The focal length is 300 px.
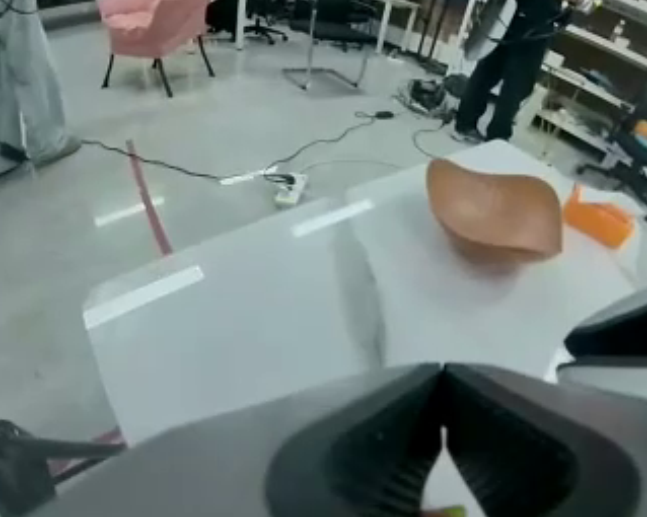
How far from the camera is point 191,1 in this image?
1550 millimetres

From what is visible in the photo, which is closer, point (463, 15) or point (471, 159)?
point (471, 159)

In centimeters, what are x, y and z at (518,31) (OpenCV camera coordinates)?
(92.0, -118.7, 108.3)

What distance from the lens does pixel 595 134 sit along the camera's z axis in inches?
72.05

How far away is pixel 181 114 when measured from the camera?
161.8cm

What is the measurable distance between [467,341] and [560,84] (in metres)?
3.474

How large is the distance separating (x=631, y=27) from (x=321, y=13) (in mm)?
2863

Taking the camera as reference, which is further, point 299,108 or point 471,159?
point 299,108

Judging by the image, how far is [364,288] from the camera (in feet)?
1.226

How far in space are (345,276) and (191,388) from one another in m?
0.203

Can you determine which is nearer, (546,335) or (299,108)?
(546,335)

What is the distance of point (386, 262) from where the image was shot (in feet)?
1.322

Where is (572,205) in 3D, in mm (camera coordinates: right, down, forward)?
(481, -94, 458)

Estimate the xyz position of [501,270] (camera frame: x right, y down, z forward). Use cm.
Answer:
(25.6, 2.5, 39.8)

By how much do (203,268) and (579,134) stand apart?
2.975 m

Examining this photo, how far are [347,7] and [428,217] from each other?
93.82 inches

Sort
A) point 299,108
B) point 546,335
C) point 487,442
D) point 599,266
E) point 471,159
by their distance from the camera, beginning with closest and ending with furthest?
point 487,442, point 546,335, point 599,266, point 471,159, point 299,108

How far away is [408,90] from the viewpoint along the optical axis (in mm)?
2103

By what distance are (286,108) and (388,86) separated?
3.630 ft

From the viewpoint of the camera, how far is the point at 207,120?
158.5 cm

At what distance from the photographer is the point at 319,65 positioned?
254.3 centimetres

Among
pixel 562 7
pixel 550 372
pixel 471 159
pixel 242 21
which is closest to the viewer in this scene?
pixel 550 372

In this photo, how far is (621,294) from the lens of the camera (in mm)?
356
